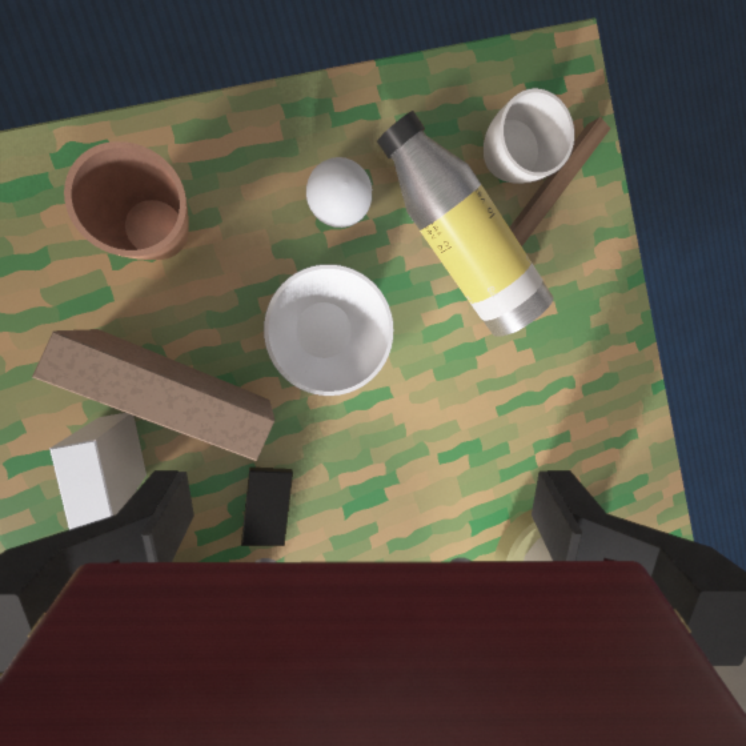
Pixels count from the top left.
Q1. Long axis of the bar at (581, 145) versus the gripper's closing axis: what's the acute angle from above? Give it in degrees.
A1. 52 deg

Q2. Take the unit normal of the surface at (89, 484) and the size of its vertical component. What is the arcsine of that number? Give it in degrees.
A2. 90 deg

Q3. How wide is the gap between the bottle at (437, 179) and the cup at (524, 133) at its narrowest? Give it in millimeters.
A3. 22 millimetres

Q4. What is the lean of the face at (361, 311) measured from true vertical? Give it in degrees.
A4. 41 deg

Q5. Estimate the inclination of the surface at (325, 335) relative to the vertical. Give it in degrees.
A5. 90 deg

